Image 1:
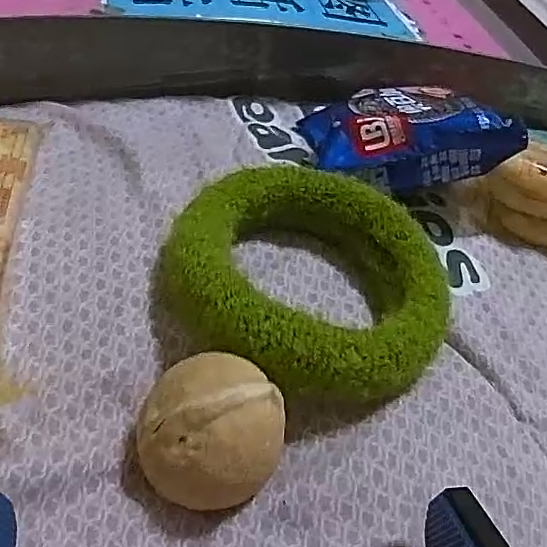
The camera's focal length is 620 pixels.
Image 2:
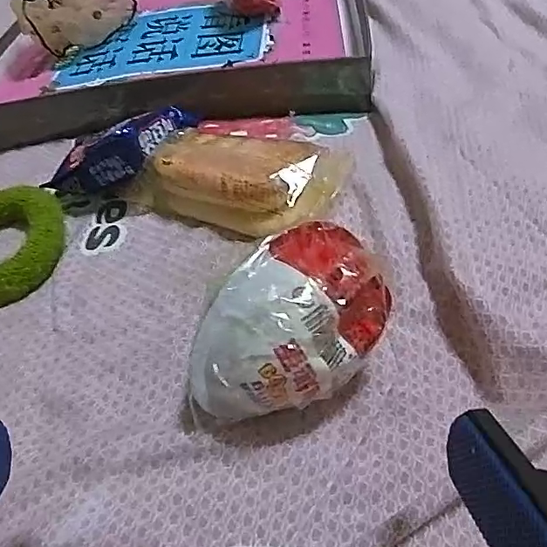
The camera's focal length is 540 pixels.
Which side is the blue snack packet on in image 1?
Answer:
right
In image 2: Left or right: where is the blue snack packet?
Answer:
left
